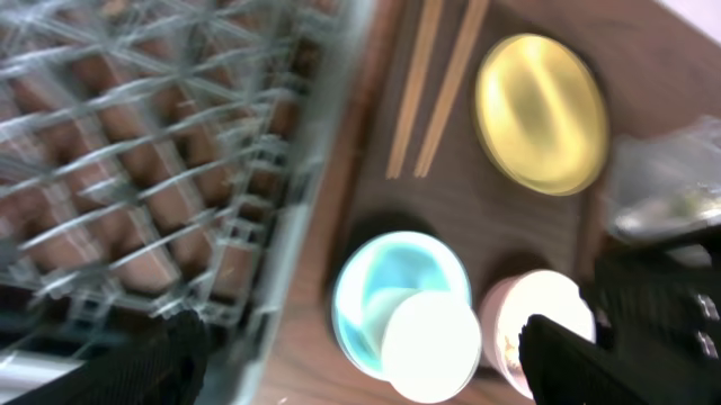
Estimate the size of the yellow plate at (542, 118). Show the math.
Physical size: about 18.3 cm
Edges: (541, 36), (541, 191)
Size in pixels = 191 - 36 = 155 px
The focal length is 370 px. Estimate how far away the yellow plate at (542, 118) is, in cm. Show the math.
Distance from the camera = focal length * physical size / size in pixels = 370 * 18.3 / 155 = 43.7 cm
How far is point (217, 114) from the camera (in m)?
0.297
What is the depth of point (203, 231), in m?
0.290
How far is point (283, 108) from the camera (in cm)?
32.0
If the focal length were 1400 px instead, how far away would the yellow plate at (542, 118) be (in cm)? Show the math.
Distance from the camera = focal length * physical size / size in pixels = 1400 * 18.3 / 155 = 165.3 cm
